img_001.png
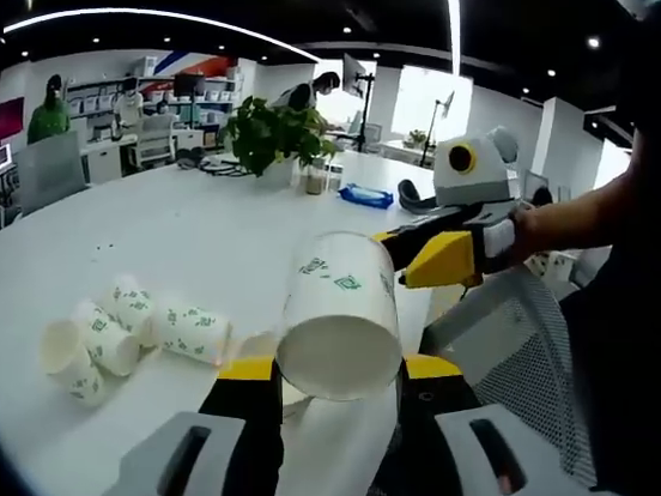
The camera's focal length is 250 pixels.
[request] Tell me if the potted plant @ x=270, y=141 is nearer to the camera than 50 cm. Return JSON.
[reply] {"estimate": false}
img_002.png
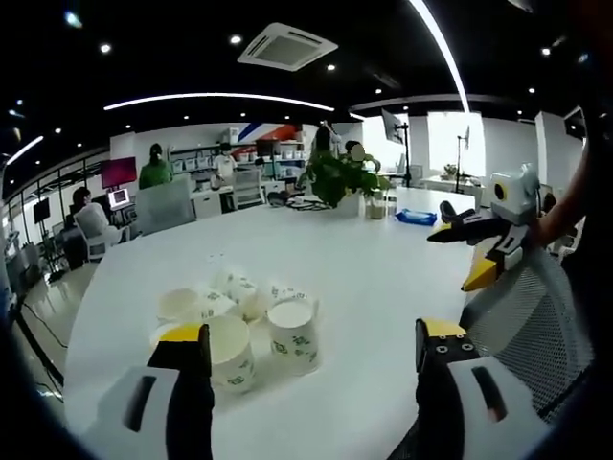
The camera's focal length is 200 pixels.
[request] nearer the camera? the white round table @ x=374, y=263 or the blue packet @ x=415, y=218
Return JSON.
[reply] {"estimate": "white round table"}
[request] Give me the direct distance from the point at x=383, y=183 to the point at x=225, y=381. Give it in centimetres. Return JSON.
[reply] {"estimate_cm": 86}
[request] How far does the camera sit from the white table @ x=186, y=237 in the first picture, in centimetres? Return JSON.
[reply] {"estimate_cm": 47}
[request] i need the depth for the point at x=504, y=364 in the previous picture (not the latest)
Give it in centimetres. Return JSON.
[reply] {"estimate_cm": 22}
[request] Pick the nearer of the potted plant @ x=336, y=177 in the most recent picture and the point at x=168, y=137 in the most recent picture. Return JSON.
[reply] {"estimate": "potted plant @ x=336, y=177 in the most recent picture"}
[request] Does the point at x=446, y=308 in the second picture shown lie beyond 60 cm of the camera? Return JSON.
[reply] {"estimate": false}
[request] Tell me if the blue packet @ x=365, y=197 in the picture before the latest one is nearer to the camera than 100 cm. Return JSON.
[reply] {"estimate": true}
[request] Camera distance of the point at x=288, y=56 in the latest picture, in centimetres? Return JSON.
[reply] {"estimate_cm": 189}
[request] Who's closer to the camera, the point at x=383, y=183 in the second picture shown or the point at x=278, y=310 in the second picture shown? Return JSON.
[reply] {"estimate": "point at x=278, y=310 in the second picture shown"}
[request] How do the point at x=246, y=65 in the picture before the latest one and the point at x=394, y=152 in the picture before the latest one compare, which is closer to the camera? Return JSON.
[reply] {"estimate": "point at x=394, y=152 in the picture before the latest one"}
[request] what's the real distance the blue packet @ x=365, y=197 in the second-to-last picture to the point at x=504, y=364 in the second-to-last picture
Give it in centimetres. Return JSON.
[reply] {"estimate_cm": 65}
